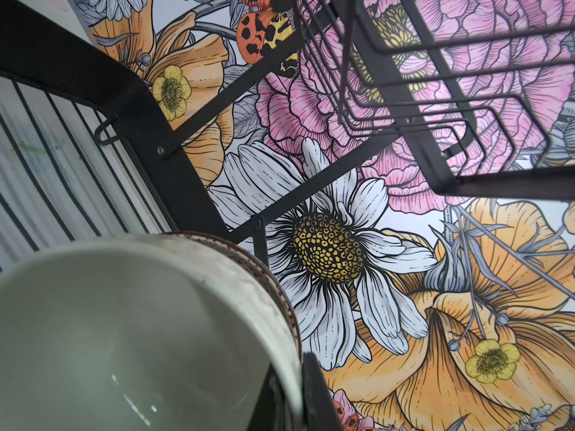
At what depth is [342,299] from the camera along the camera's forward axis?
1.065 ft

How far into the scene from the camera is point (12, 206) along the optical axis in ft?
0.480

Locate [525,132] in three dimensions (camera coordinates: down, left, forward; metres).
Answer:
(-0.088, -0.269, 0.271)

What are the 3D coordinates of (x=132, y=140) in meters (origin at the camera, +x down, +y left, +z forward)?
(-0.063, 0.141, 0.228)

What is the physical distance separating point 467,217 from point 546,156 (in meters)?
0.101

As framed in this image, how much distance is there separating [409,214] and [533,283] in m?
0.167

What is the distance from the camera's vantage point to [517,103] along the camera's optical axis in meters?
0.270

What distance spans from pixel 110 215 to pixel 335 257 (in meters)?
0.246

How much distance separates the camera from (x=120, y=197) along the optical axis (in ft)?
0.681

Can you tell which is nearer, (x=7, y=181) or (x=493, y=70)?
(x=7, y=181)

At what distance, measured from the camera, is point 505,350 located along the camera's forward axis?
0.963 feet

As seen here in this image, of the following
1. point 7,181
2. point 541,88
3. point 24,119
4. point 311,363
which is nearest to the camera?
point 311,363

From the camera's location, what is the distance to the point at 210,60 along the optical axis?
1.080 feet

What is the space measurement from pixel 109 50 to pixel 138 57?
0.148ft

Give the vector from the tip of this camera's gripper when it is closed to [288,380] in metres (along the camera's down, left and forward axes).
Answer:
(-0.010, 0.001, -0.022)

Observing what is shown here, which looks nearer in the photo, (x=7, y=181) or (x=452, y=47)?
(x=7, y=181)

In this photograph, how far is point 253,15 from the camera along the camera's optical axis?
31.4cm

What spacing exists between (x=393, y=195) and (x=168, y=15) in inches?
14.36

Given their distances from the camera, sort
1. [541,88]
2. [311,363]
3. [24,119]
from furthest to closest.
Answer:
1. [541,88]
2. [24,119]
3. [311,363]

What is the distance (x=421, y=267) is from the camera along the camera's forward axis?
0.302 metres

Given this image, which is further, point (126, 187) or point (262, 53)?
point (262, 53)

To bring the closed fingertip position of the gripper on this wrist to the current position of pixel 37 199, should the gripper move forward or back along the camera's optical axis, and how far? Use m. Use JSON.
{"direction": "forward", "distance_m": 0.069}

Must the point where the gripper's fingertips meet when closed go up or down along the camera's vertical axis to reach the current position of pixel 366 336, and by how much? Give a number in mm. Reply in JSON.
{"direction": "down", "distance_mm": 103}

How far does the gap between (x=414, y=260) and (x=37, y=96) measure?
38.8 cm

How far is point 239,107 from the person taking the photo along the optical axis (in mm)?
326

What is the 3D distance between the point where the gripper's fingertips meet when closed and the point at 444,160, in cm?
16.8

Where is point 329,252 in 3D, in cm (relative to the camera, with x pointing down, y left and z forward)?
(4.8, -5.7, 32.2)
